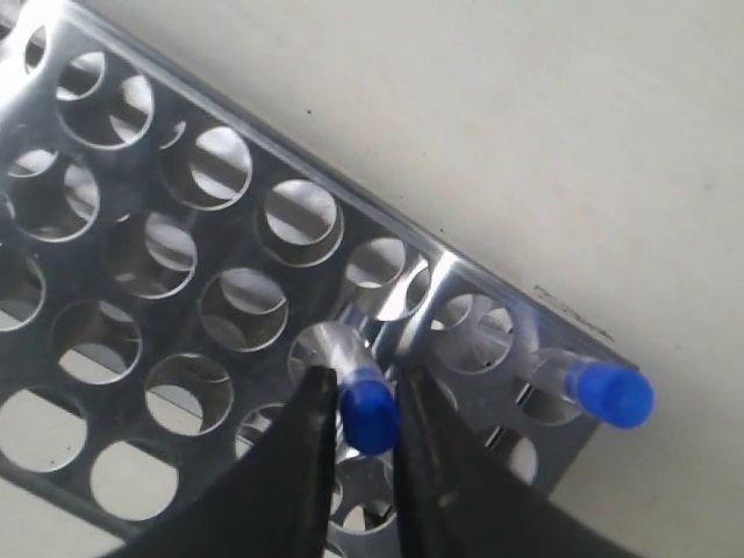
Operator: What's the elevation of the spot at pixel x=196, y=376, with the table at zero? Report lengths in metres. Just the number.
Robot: 0.083
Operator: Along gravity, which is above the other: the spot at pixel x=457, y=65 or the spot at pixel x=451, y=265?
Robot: spot at pixel x=451, y=265
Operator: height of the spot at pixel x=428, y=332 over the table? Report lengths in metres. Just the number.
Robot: 0.088
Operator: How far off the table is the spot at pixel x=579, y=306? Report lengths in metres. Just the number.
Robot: 0.000
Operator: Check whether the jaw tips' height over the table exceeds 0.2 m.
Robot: no
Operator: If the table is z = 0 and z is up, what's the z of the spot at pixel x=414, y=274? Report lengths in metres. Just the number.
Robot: 0.088
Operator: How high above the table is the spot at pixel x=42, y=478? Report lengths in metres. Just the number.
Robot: 0.087
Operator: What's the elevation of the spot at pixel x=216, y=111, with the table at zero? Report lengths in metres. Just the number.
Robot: 0.089
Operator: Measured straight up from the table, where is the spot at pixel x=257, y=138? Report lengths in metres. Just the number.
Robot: 0.089
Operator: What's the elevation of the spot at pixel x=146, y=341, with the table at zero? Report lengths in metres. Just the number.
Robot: 0.086
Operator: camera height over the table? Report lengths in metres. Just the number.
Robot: 0.228
